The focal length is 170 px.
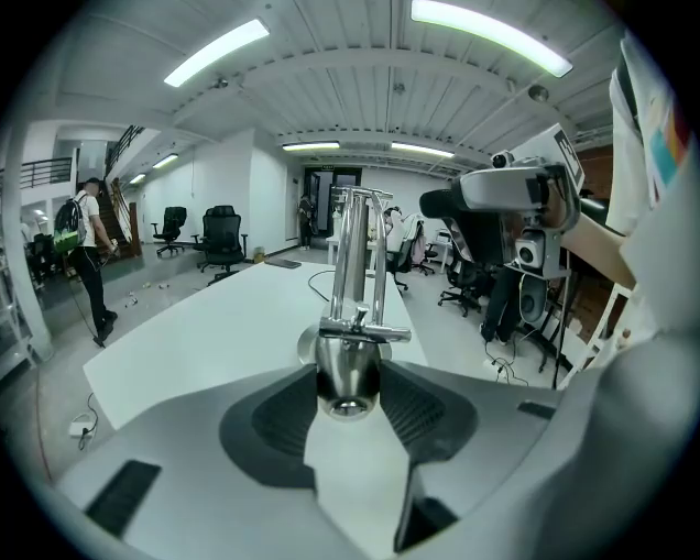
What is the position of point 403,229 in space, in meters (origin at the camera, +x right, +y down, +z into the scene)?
(0.734, -0.699, 2.182)

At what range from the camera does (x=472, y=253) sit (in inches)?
6.34

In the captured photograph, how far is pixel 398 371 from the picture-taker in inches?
3.61

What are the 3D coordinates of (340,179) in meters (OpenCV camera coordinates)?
(-0.279, -3.012, 4.555)

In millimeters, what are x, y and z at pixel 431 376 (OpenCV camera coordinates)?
(44, 52, 77)

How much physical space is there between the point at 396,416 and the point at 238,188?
12.492 ft

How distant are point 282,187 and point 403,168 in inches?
129.64

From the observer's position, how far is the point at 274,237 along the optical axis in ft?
12.187

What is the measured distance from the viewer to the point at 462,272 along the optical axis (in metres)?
2.198

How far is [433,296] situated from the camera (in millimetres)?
2894

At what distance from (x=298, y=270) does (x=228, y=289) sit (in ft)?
0.948

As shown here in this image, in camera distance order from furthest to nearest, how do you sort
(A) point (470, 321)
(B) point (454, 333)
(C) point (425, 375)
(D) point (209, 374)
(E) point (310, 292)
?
1. (A) point (470, 321)
2. (B) point (454, 333)
3. (E) point (310, 292)
4. (D) point (209, 374)
5. (C) point (425, 375)

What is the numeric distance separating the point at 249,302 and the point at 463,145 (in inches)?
184.37

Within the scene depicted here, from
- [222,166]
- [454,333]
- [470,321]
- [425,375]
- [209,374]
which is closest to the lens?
[425,375]

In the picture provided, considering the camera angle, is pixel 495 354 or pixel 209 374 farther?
pixel 495 354

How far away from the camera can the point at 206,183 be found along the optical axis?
2.530 metres

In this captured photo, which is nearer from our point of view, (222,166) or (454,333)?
(454,333)

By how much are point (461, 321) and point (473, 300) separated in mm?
575

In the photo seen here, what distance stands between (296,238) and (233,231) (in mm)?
2732

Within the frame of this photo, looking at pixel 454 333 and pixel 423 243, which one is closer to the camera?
pixel 454 333

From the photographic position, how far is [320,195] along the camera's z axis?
4.714 m

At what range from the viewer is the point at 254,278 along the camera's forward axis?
0.543m

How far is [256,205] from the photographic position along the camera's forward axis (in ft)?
9.603
